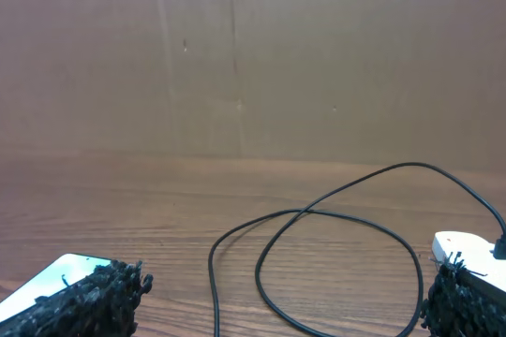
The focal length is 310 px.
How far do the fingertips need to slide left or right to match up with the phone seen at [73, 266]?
Left: 25.3 cm
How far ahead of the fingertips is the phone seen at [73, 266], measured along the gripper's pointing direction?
19.8 cm
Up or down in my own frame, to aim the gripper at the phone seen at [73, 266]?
Down
